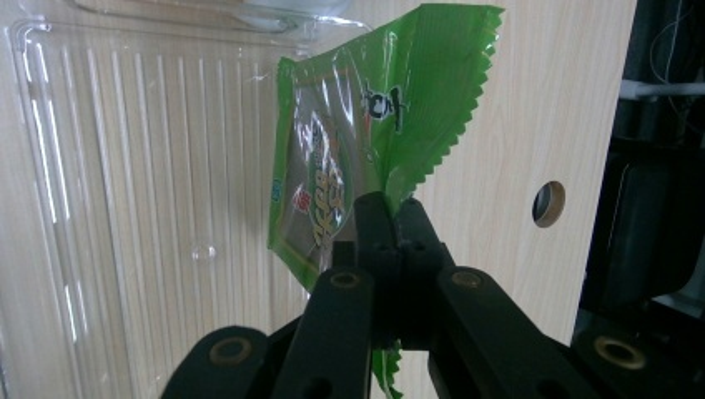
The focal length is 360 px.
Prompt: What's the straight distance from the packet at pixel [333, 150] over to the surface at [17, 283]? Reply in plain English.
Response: roughly 19.4 cm

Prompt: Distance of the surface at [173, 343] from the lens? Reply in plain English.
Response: About 23.4 cm from the camera.

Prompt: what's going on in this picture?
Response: a black gripper is holding a shiny green packet above a light wooden surface, next to a clear plastic tray.

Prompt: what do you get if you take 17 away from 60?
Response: 60 minus 17 is 43.

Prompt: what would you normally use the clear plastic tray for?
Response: holding food or small items

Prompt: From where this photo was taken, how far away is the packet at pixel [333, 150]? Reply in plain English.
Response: 12.7 cm, roughly.

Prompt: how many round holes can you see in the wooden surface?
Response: there's one round hole in the wooden surface.

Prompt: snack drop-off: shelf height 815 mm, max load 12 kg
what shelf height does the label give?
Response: 815 mm

